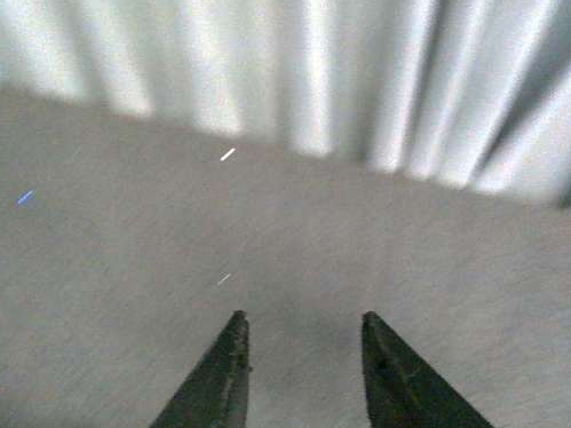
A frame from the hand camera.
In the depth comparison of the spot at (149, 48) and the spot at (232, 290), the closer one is the spot at (232, 290).
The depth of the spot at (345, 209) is 49.9 centimetres.
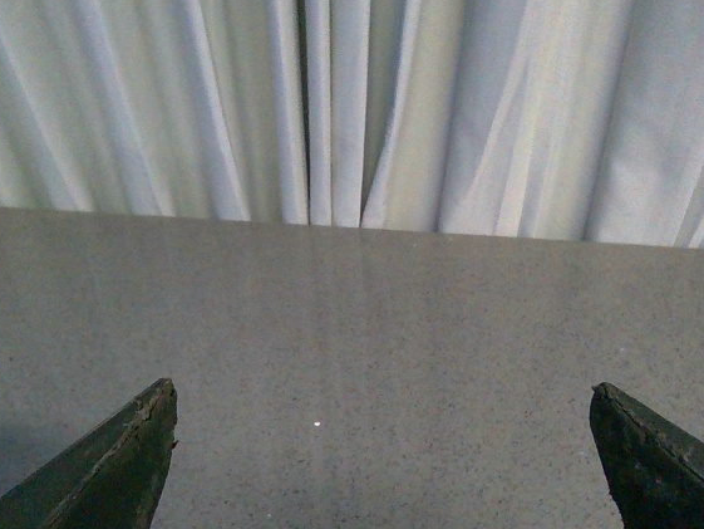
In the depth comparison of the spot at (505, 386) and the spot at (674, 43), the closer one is the spot at (505, 386).
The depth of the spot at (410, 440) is 37.1 centimetres.
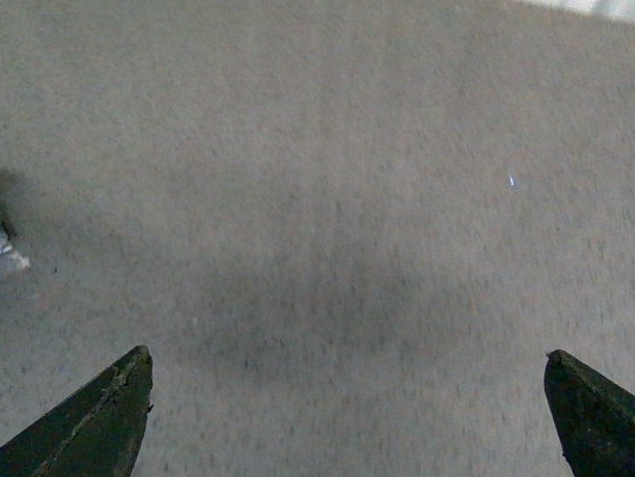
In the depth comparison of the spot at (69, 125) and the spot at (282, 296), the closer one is the spot at (282, 296).
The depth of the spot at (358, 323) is 30.0 centimetres.
